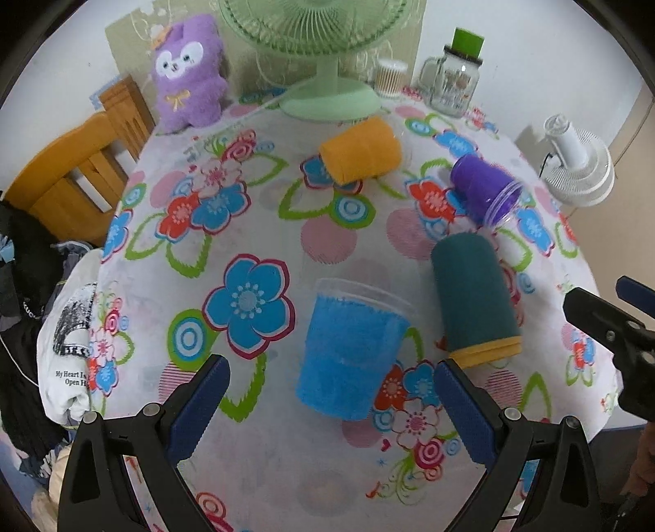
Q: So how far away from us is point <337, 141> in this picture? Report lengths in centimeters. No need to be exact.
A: ~23 centimeters
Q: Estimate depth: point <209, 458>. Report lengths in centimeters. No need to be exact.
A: ~16 centimeters
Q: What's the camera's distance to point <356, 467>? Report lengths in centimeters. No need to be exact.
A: ~16 centimeters
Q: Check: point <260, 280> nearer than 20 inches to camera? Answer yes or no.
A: yes
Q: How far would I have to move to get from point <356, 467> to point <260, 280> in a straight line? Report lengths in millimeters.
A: ~184 millimeters
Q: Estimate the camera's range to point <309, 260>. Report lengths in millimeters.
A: ~233 millimeters
